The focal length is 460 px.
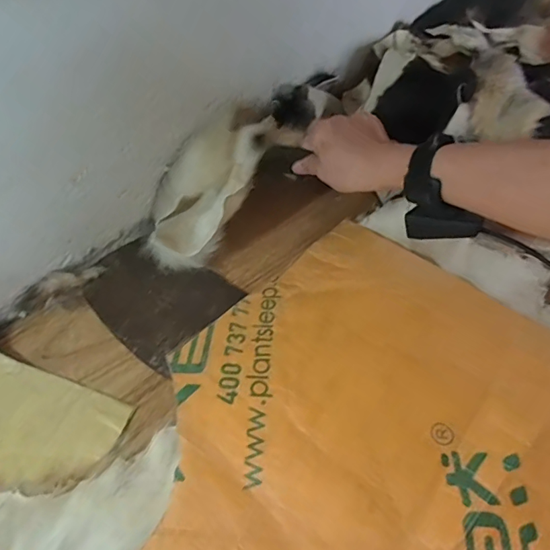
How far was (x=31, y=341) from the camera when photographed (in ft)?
1.644

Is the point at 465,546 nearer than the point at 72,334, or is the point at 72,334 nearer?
the point at 465,546

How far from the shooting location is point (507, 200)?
350 millimetres

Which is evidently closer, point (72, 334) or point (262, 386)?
point (262, 386)

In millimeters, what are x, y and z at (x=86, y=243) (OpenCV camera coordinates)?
(-224, -37, 543)

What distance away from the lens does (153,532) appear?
0.358 metres

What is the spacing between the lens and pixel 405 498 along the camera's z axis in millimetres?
362

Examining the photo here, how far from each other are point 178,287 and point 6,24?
30.0 centimetres

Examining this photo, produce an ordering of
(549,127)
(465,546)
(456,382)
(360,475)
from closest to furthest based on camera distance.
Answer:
(465,546)
(360,475)
(456,382)
(549,127)

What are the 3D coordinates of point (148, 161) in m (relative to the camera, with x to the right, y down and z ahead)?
(-0.148, -0.133, 0.537)

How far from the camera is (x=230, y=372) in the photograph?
0.447 metres

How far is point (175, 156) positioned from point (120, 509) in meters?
0.386

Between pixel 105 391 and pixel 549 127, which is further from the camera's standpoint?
pixel 549 127

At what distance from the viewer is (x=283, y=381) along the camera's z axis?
1.418 ft

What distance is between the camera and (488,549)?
33.2 centimetres

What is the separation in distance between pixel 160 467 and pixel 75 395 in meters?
0.126

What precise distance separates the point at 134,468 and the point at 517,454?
12.58 inches

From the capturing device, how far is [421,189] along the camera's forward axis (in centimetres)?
41.2

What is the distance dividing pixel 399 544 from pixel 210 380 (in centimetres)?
21.0

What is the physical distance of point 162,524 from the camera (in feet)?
1.189

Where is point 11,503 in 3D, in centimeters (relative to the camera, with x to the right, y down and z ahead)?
(-21.5, 18.7, 37.4)

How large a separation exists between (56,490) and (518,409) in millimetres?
395

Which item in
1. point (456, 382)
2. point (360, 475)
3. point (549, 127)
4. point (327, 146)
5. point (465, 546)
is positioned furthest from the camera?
point (549, 127)
